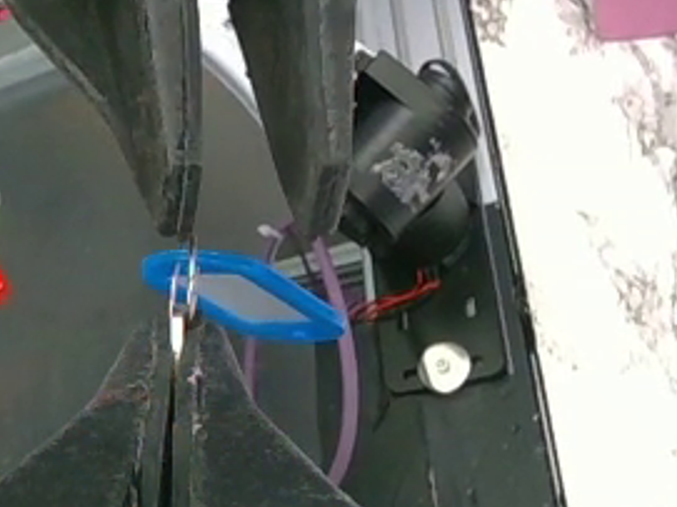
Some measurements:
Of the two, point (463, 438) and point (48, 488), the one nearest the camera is point (48, 488).
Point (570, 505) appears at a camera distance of 51.2 centimeters.
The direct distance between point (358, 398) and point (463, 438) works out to 6.6 centimeters.
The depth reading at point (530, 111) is 62.3 centimeters.
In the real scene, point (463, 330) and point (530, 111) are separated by 15.1 centimeters, point to point.
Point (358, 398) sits 57.7 centimeters from the camera.
